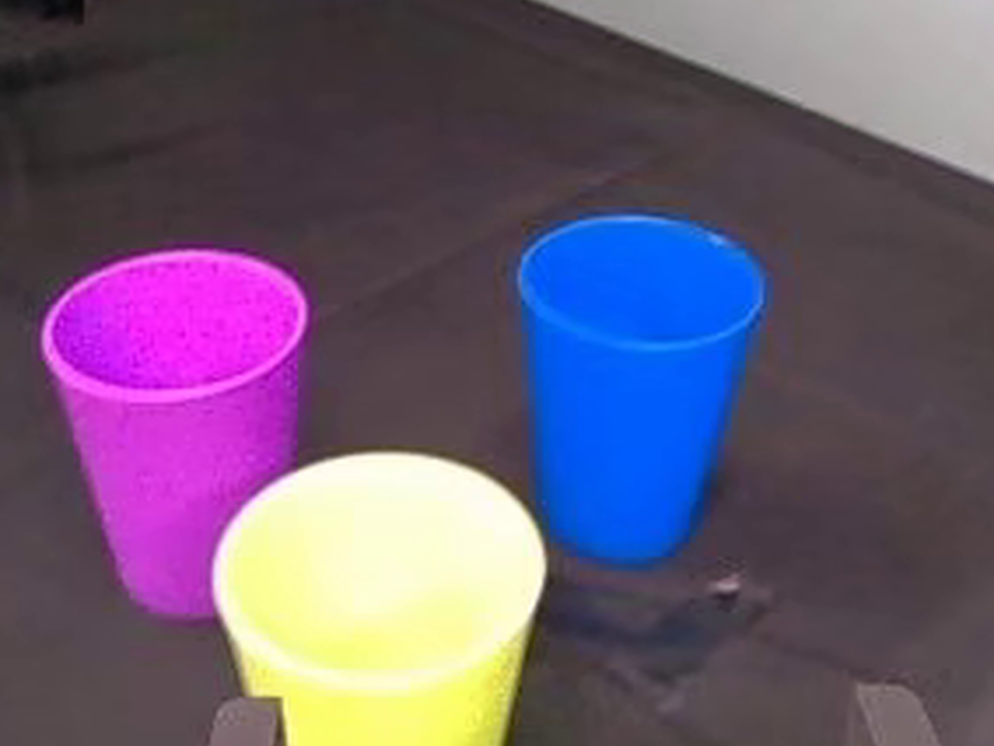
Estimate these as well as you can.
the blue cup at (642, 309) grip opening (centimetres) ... 5.2
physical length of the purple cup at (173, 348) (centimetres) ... 9.6
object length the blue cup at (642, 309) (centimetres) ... 9.7
